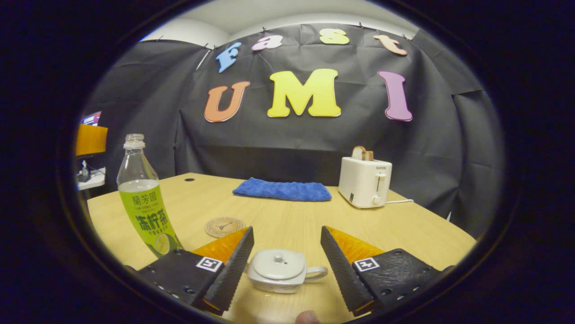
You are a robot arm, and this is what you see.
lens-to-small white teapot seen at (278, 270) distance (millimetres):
99
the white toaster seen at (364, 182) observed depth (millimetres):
373
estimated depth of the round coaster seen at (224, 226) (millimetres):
256
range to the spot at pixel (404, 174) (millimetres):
515
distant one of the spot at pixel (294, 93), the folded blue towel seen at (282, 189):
spot at pixel (294, 93)
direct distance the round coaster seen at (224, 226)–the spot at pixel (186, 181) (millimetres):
488
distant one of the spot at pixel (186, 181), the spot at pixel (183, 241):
spot at pixel (186, 181)
